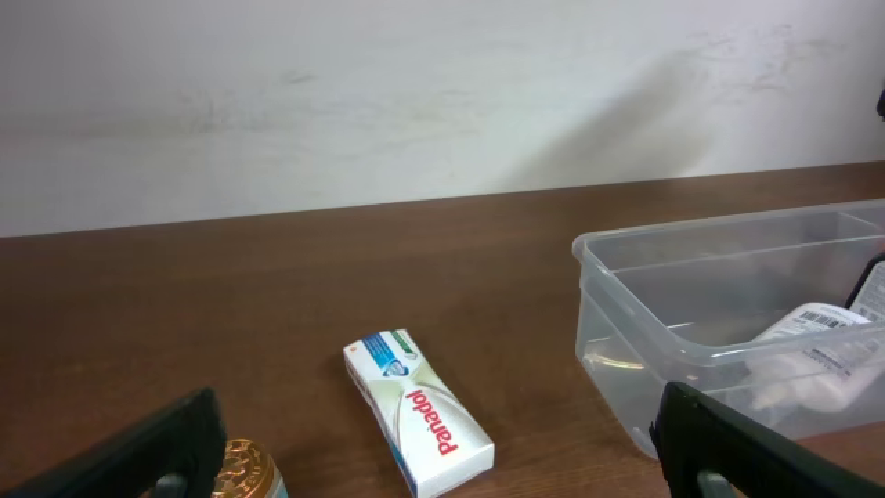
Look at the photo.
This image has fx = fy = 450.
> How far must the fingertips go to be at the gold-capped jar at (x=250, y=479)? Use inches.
6.4
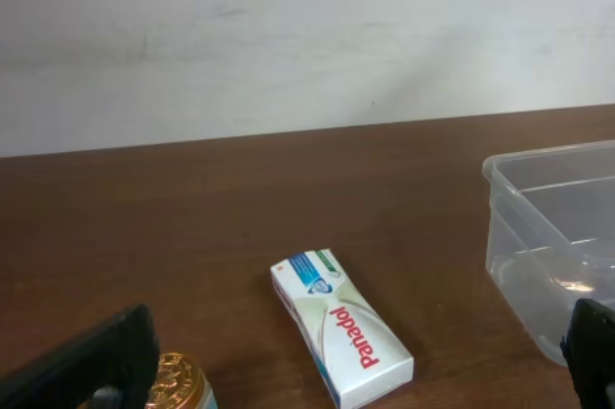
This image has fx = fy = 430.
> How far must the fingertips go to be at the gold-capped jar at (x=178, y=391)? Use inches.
6.5
